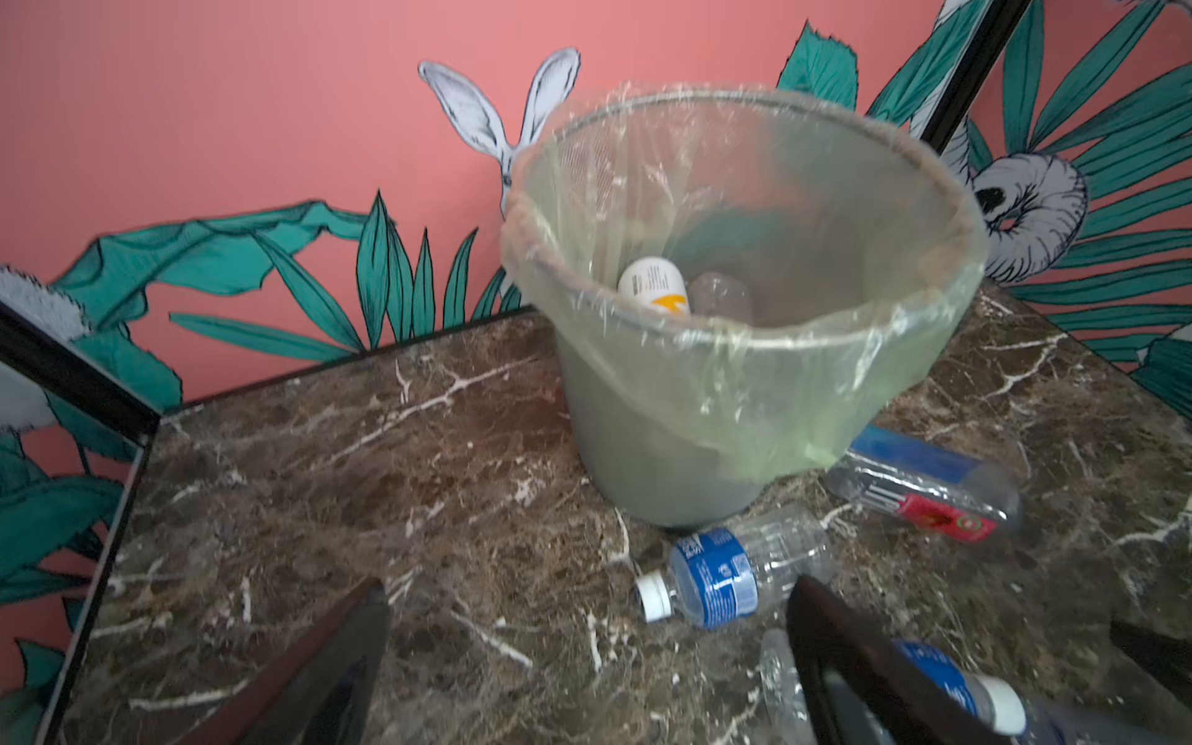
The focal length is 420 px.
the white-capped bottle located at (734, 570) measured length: 15.7 centimetres.
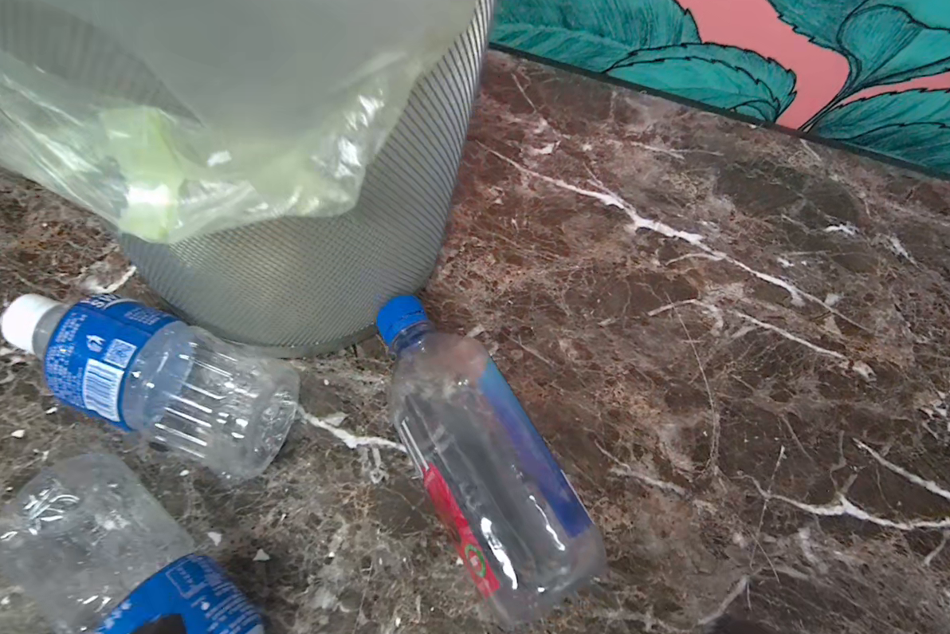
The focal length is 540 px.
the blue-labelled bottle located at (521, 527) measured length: 17.6 centimetres.
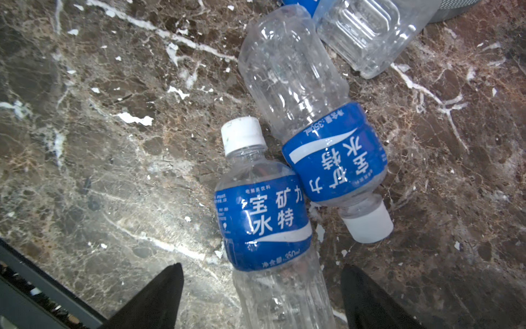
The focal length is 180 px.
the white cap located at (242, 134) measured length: 2.8 centimetres.
